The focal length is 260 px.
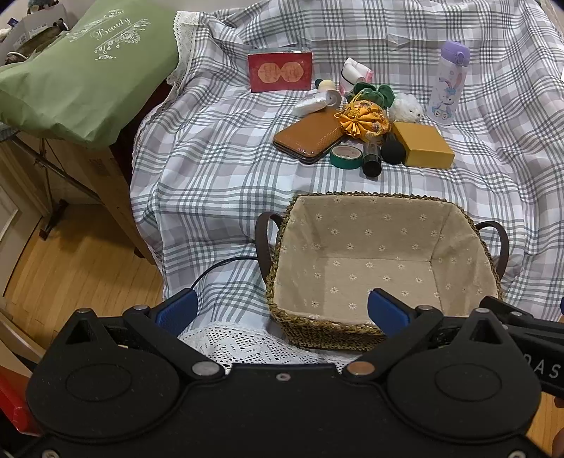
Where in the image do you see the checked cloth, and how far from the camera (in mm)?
(219, 166), 385 mm

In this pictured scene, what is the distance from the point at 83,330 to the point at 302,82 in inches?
23.02

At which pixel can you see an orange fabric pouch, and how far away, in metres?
[365, 118], 0.373 metres

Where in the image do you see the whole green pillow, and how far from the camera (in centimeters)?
[88,67], 28.3 centimeters

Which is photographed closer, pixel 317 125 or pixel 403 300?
pixel 403 300

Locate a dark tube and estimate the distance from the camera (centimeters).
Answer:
(372, 159), 32.4 centimeters

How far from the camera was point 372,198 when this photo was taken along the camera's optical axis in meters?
0.32

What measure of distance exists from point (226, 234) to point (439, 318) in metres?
0.32

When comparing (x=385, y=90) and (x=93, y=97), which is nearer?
(x=93, y=97)

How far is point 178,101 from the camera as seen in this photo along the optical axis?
439 millimetres

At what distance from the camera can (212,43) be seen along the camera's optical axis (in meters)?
0.47

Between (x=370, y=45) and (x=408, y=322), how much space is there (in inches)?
23.49

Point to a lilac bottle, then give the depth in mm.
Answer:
[448,83], 377 mm

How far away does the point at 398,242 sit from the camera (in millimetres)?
338

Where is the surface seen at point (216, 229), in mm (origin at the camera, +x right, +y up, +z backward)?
(-96, 1, -365)

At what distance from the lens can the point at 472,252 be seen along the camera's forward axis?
25.0cm

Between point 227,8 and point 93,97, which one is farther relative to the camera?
point 227,8

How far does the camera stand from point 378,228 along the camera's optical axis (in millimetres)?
335

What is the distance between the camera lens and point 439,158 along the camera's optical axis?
34.4cm

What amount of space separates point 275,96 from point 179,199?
30.9 cm

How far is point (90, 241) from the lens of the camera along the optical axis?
102.8cm

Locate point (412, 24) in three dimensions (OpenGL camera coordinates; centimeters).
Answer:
(27.9, 44.9, -39.0)

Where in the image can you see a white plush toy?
(407, 108)
